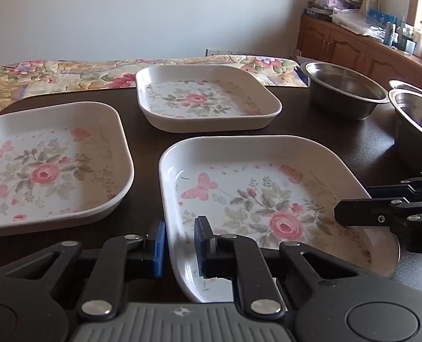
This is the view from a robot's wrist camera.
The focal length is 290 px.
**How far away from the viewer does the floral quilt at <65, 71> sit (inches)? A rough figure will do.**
Approx. 40 inches.

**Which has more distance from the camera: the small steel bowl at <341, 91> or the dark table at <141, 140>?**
The small steel bowl.

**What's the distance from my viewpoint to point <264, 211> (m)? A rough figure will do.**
Approx. 0.19 meters.

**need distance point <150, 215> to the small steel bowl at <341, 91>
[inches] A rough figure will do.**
Approx. 10 inches.

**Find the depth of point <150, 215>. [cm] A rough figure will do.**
Approx. 18 centimeters.

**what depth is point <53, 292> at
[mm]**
Approx. 63 millimeters.

